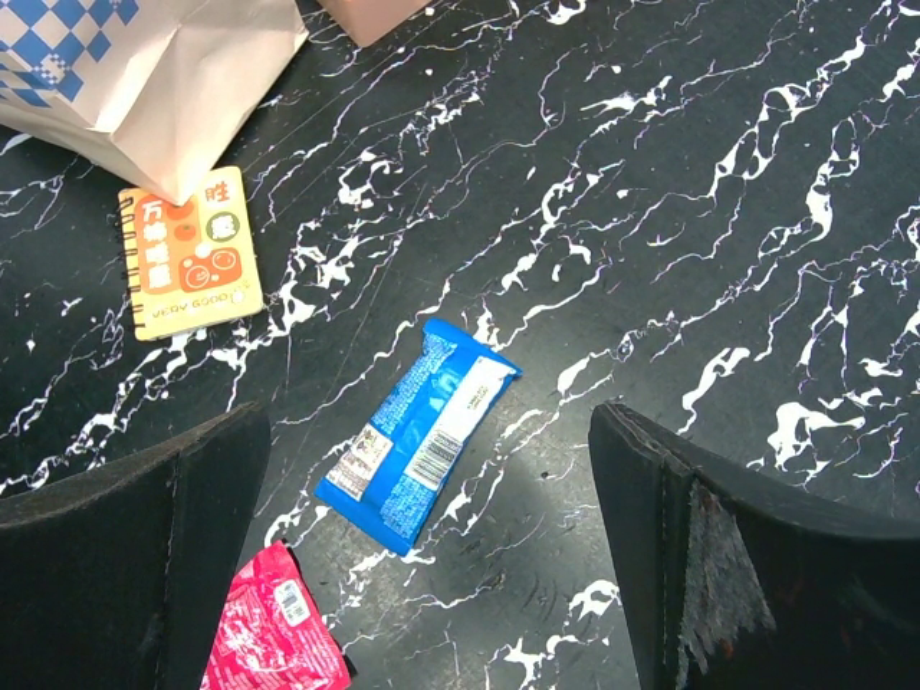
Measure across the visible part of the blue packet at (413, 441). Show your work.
Physical span: about 12.5 cm
Edges: (358, 525), (479, 343)
Apparent span = sqrt((479 - 358)^2 + (525 - 343)^2) = 219 px
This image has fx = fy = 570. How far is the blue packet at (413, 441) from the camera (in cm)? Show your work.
Depth = focal length * physical span / apparent span = 570 * 12.5 / 219 = 32.5 cm
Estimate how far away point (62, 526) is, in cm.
6.9
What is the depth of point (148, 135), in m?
0.317
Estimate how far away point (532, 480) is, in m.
0.326
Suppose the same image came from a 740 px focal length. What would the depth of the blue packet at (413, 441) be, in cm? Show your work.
Depth = focal length * physical span / apparent span = 740 * 12.5 / 219 = 42.2 cm
